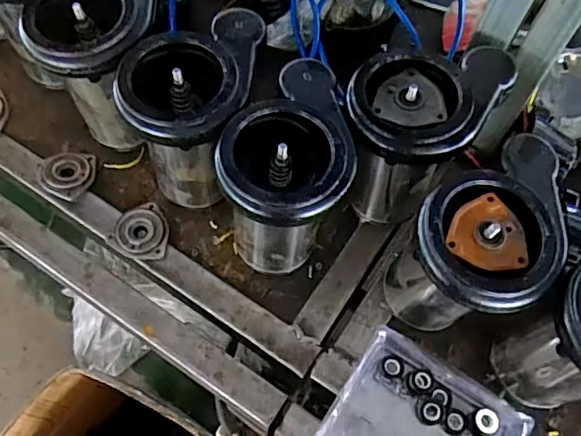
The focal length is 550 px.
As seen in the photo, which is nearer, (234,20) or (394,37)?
(234,20)

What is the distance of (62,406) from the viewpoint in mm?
956

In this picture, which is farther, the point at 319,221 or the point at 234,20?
the point at 319,221

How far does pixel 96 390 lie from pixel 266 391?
2.172ft

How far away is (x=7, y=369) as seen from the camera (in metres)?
1.305

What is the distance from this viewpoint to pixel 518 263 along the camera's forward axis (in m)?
0.443

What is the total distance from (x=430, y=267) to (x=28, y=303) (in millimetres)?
1234

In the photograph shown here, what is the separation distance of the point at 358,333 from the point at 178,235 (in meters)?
0.232

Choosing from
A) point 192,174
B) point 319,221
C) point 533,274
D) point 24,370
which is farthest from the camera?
point 24,370

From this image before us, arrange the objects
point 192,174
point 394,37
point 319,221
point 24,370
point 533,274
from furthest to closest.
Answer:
point 24,370
point 394,37
point 319,221
point 192,174
point 533,274

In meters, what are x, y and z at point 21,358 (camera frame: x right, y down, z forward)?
(-0.651, 0.341, 1.321)

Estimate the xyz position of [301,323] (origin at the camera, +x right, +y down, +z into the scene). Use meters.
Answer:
(0.012, 0.114, 0.589)

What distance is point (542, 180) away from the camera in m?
0.471

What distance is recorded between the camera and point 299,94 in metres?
0.511

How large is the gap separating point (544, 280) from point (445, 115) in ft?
0.552

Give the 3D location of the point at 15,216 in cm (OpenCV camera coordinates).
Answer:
(-31.7, -0.2, 63.0)

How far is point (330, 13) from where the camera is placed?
714 millimetres

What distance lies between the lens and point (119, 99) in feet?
1.616

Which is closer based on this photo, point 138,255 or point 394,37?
point 138,255

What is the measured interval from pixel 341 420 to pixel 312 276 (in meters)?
0.156

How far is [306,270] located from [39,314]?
1008 millimetres

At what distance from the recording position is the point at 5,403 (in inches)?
50.28

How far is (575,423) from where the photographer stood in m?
0.556
